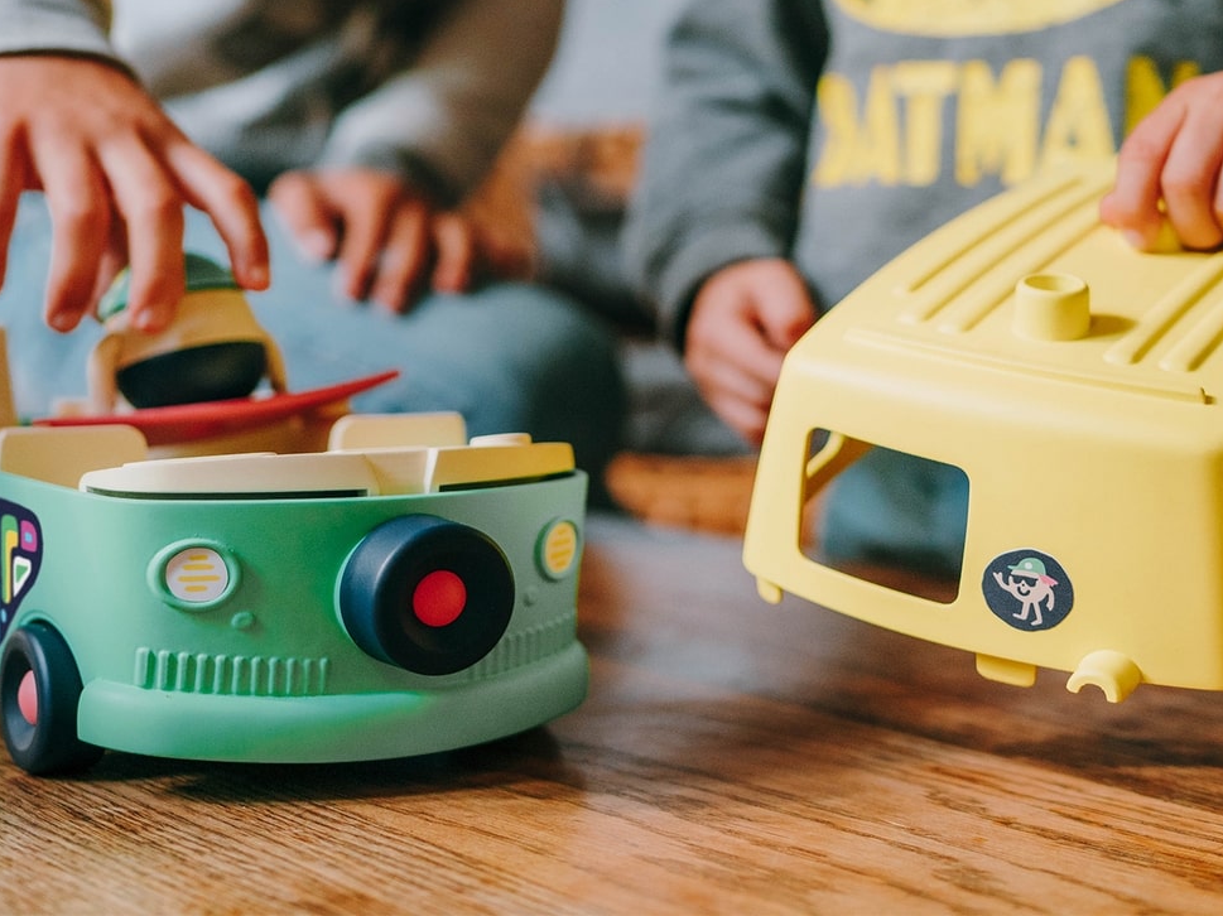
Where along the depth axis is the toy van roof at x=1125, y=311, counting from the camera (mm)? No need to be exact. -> 490
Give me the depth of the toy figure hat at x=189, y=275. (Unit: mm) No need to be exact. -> 528
